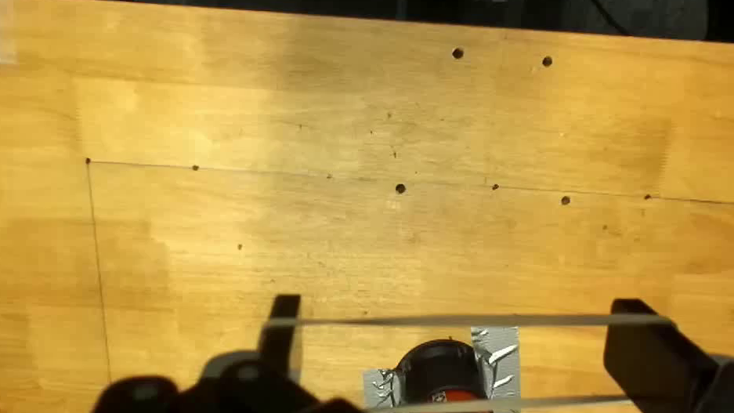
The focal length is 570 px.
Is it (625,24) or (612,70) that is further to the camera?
(625,24)

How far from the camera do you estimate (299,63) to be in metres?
0.52

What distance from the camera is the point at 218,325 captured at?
58.8 cm

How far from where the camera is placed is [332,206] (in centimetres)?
55.6

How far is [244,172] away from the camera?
0.55 metres

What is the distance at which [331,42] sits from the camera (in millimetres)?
514

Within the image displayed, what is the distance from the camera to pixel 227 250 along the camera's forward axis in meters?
0.57

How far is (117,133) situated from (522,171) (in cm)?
38.0

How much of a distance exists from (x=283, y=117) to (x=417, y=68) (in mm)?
130

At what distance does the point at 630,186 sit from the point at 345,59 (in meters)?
0.29

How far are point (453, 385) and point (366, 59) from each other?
1.008ft

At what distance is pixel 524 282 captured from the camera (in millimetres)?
581

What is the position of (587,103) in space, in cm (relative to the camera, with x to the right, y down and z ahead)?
(19.9, -9.3, 53.1)

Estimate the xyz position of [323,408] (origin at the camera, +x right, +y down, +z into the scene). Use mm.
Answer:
(-7, 34, 95)

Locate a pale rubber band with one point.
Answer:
[471, 320]

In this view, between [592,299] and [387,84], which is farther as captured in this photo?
[592,299]

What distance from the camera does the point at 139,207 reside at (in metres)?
0.55

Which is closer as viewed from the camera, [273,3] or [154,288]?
[154,288]
